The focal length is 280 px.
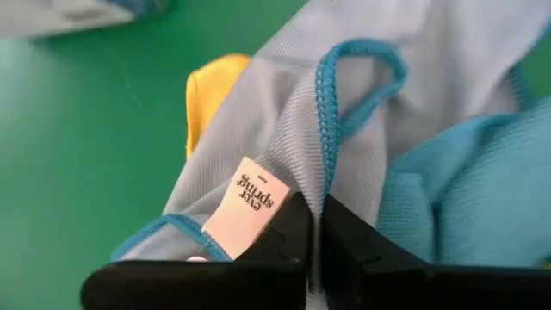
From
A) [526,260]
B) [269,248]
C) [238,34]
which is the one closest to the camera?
[269,248]

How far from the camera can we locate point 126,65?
180 millimetres

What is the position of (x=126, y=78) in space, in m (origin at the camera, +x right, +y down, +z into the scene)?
(-0.099, -0.052, 0.181)

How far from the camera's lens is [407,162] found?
0.124 m

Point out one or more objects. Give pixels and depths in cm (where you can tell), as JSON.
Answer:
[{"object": "pale grey-blue towel", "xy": [303, 164], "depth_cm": 9.6}, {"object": "white label", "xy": [256, 205]}]

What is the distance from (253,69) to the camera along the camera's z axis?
0.443 feet

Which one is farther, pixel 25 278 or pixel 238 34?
pixel 25 278

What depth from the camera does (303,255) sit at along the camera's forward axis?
0.062 metres

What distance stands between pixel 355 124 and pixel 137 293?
0.322ft

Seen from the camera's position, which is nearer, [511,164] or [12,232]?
[511,164]

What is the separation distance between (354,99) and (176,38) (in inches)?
4.69

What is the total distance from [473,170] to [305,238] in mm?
91

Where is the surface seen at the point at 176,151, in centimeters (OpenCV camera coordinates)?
(-6.4, -0.4, 17.6)

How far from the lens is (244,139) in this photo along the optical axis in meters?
0.134

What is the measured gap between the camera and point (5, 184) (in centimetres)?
20.6

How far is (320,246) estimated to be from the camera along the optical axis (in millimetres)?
87

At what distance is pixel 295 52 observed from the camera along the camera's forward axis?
0.132m

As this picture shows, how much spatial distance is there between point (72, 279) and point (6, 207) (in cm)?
7.4
